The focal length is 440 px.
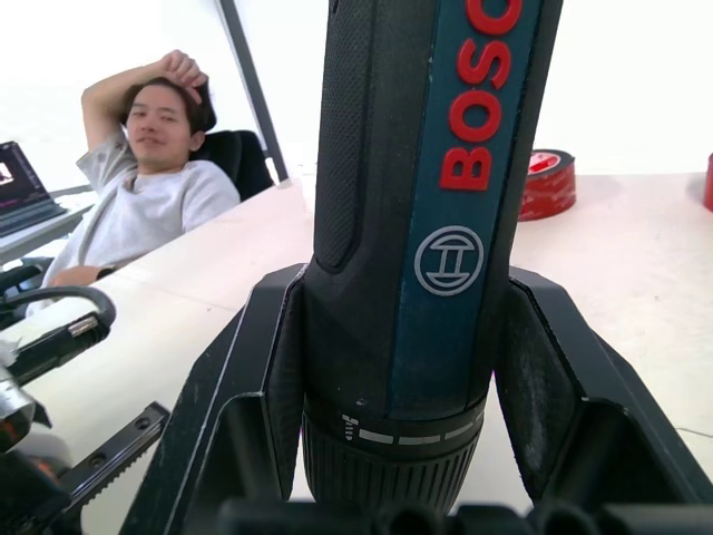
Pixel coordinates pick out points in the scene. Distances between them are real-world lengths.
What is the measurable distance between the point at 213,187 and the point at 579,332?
0.980 m

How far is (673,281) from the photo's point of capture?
335mm

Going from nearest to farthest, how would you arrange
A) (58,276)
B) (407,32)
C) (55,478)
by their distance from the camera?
1. (407,32)
2. (55,478)
3. (58,276)

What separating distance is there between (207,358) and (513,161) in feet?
0.177

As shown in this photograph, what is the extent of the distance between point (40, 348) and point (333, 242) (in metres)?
0.144

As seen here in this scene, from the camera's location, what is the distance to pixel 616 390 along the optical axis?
2.30 inches

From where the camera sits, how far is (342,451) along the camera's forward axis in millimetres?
82

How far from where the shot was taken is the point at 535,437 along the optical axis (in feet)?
0.225

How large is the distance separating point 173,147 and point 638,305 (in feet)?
2.965

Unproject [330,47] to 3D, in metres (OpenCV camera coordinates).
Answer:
(-0.004, -0.033, 0.067)

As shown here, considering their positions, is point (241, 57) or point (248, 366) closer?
point (248, 366)

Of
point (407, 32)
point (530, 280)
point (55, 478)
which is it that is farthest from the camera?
point (55, 478)

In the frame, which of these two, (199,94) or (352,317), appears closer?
(352,317)

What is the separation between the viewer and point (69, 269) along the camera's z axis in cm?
84.6

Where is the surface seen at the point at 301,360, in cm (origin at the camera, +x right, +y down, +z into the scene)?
(-1.0, 1.8, 8.1)

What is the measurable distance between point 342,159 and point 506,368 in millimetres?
49

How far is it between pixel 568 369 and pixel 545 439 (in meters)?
0.013

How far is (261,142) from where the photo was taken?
3.140ft

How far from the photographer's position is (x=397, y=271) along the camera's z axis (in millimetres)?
66

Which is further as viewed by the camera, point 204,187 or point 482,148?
point 204,187

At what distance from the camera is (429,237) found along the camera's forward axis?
0.211 feet

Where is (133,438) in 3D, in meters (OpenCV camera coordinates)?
(-0.079, 0.062, 0.151)

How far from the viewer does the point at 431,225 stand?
64mm
